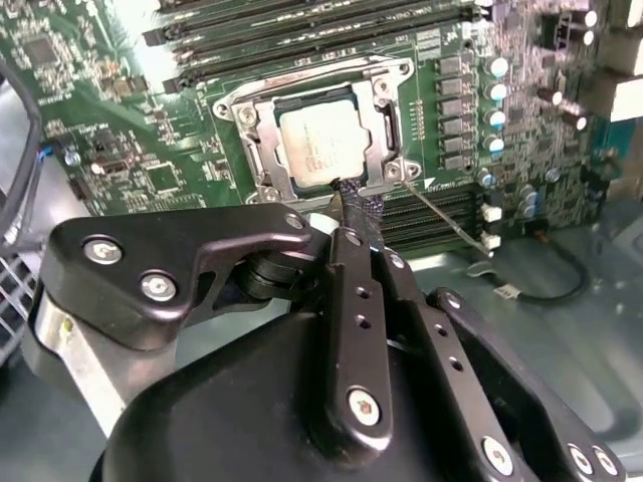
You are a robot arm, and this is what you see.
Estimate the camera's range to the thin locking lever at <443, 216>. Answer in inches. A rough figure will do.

9 inches.

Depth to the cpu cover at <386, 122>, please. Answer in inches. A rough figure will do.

8 inches.

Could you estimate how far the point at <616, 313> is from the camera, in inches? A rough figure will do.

8 inches.

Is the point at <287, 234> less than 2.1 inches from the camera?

No.

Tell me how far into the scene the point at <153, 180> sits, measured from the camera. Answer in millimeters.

224 millimeters.

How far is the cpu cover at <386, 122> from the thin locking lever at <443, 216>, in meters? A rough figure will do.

0.07 meters.

